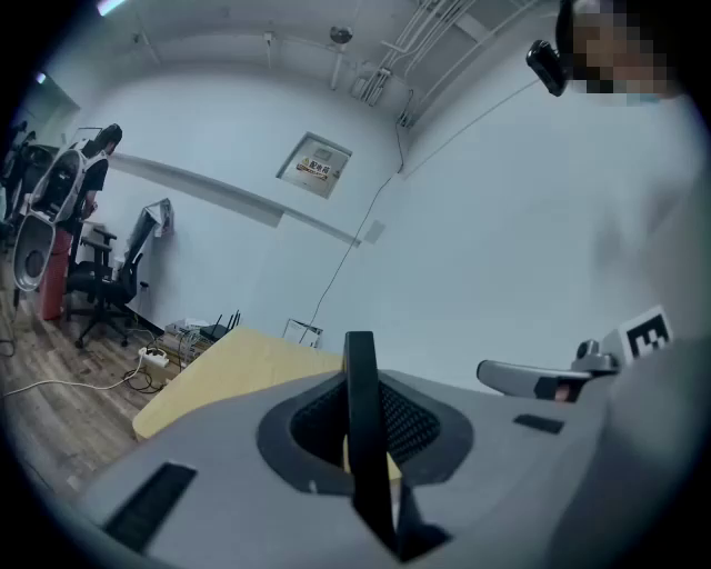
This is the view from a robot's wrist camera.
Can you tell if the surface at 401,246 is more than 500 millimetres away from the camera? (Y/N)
Y

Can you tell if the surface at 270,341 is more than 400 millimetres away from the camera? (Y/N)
Y

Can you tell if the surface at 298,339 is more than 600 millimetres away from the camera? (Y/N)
Y

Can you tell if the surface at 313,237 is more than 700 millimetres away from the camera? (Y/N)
Y

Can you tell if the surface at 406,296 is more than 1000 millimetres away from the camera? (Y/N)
N

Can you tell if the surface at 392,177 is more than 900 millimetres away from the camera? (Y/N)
Y

